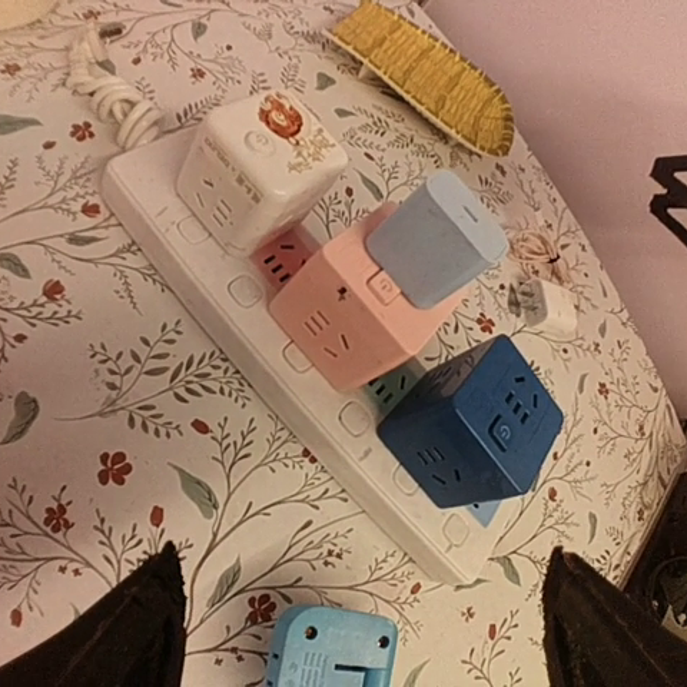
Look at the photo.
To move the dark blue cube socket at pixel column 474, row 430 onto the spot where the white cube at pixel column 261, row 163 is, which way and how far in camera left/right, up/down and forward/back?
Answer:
left: 0.089 meters / up: 0.112 meters / back: 0.007 meters
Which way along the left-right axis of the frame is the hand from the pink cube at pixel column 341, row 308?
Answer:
right
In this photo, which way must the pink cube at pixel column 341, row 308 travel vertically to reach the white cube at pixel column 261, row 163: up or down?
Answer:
up
